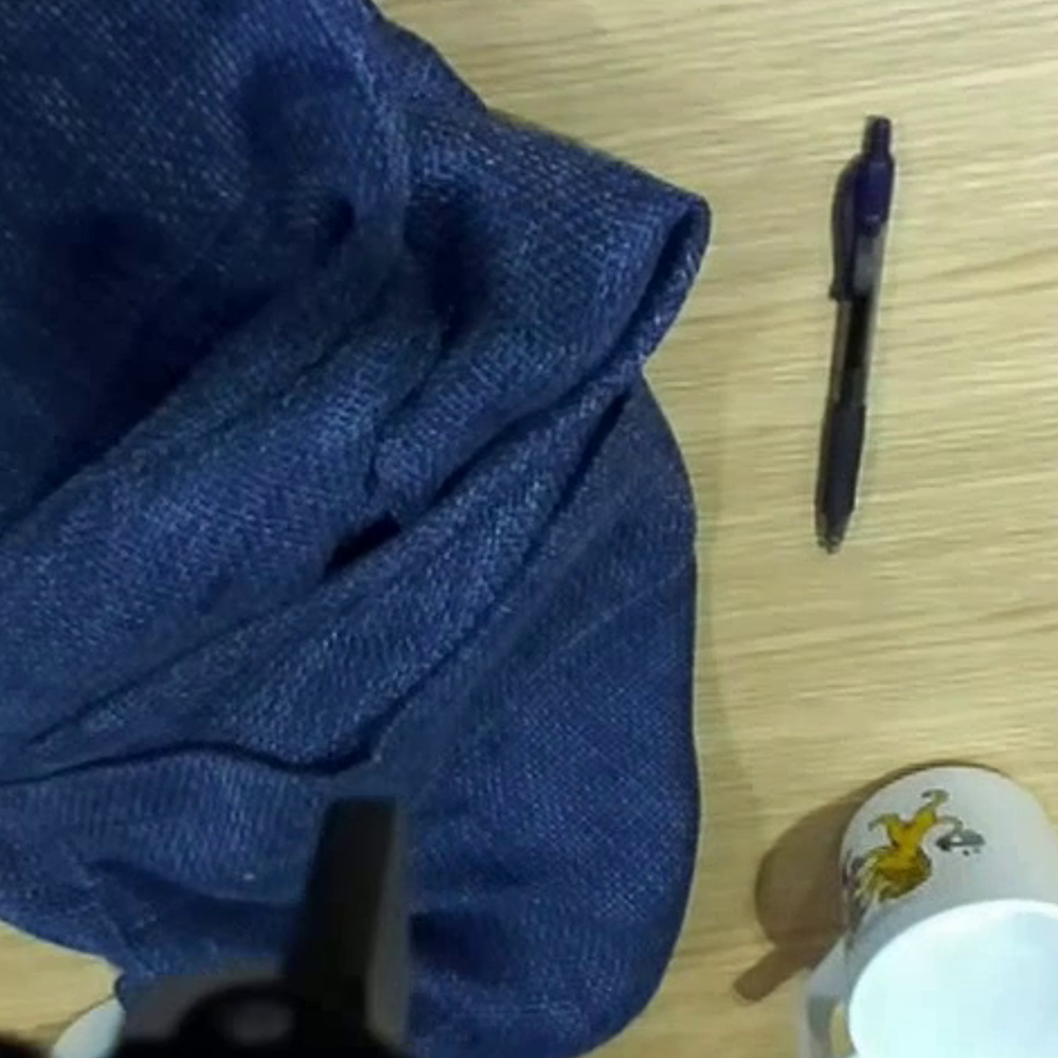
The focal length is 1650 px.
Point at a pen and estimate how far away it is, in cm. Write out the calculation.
Position in the image: (865, 183)
Edge pixels: (823, 546), (872, 118)
Size in pixels = √((872 − 823)² + (546 − 118)²) = 431 px
Real size ≈ 13.7 cm
Depth = focal length × real size / size in pixels = 1650 × 13.7 / 431 = 52.4 cm
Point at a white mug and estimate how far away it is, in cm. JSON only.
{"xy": [976, 980], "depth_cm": 56.8}
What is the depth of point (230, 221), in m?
0.406
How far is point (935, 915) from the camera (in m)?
0.540
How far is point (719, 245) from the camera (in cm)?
49.5
